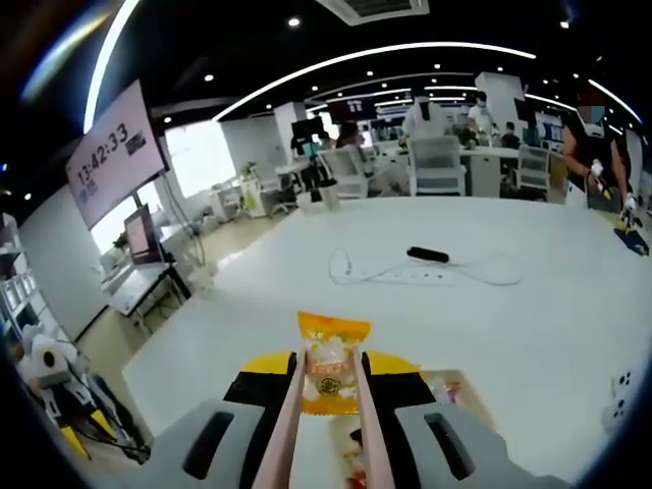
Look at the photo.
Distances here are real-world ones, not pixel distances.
The spot at (x=285, y=105) is how far from the spot at (x=204, y=140)? A rough figure will do. 2.5 meters
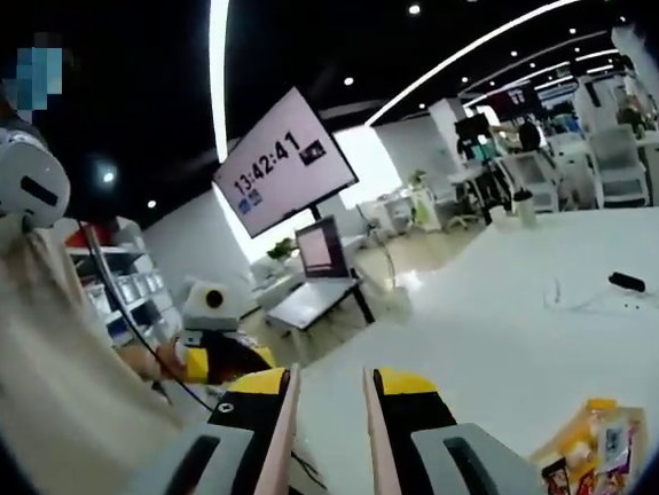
The spot at (x=323, y=273) is how far from the spot at (x=429, y=177)? A rough figure will do. 3.3 meters
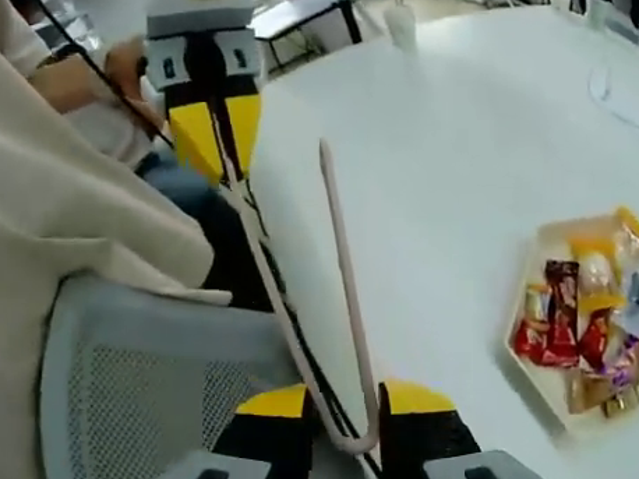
The spot at (x=530, y=30) is how far from the spot at (x=424, y=109)? A rough figure will do. 0.5 meters
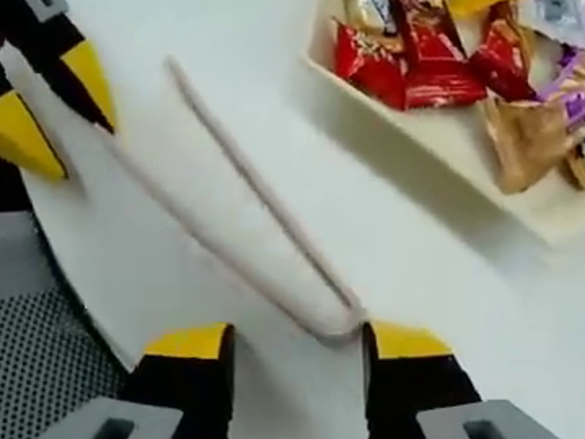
The spot at (x=536, y=95) is how far from the spot at (x=310, y=119)? A rough figure will do. 0.1 meters
